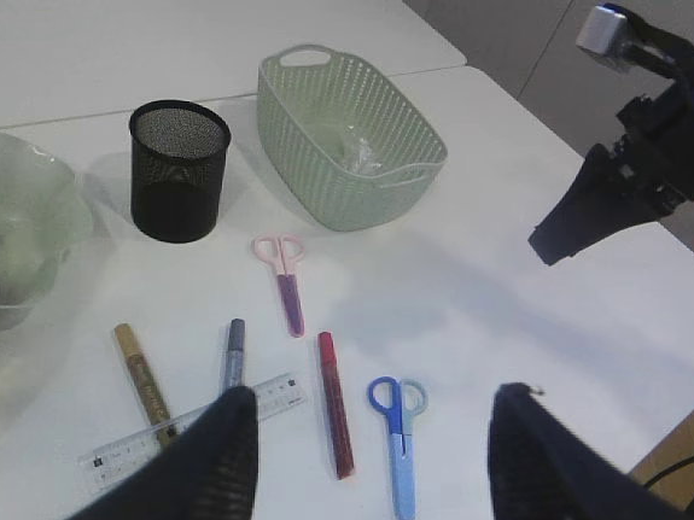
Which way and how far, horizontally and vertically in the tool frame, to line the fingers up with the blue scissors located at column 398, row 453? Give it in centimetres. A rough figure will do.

2 cm to the right; 23 cm down.

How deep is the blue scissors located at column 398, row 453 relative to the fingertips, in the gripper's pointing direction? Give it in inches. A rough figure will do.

~11 in.

